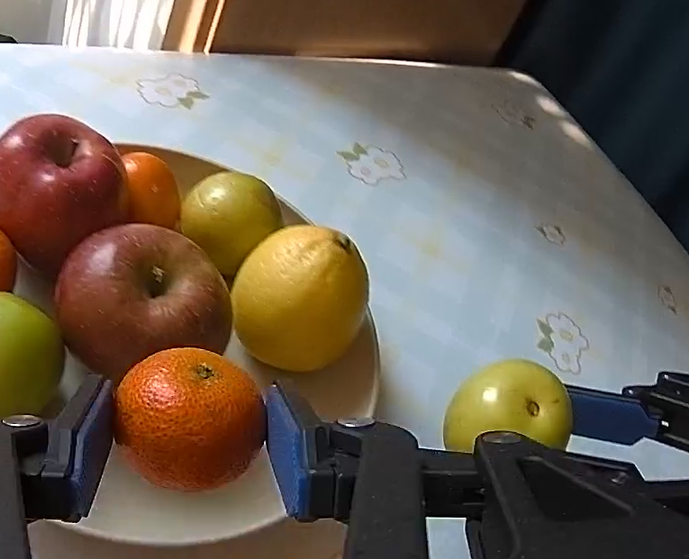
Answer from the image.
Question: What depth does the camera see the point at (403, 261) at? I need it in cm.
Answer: ~38 centimeters

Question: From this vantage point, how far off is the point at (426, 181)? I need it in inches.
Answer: ~17 inches

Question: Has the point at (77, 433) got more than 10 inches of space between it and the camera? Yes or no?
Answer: No

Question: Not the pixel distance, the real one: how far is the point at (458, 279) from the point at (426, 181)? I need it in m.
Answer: ~0.08 meters

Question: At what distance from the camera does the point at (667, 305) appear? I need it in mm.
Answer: ~470 millimeters

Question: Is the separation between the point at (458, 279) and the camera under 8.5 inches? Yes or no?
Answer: No

